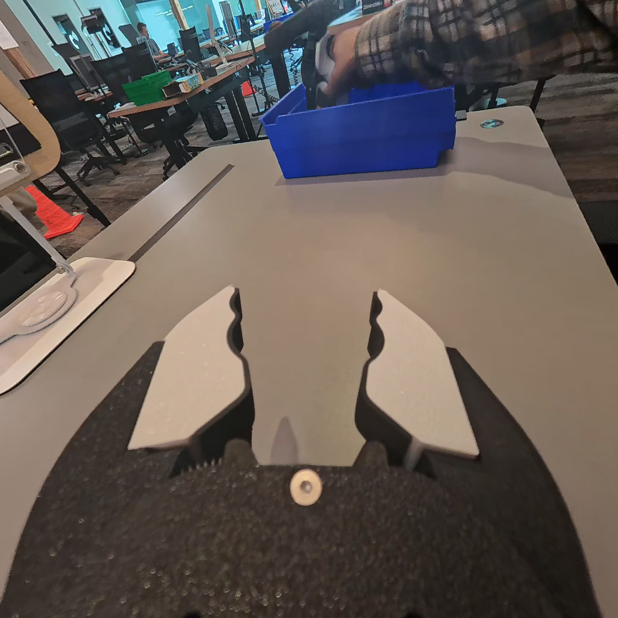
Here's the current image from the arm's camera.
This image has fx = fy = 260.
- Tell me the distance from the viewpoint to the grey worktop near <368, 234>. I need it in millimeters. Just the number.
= 336
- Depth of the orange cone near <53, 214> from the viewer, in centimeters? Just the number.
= 250.5
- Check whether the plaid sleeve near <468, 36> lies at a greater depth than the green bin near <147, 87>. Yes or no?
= No.
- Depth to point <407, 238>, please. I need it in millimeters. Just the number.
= 316
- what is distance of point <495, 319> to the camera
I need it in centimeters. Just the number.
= 22.3
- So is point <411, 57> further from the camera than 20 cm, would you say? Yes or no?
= Yes.
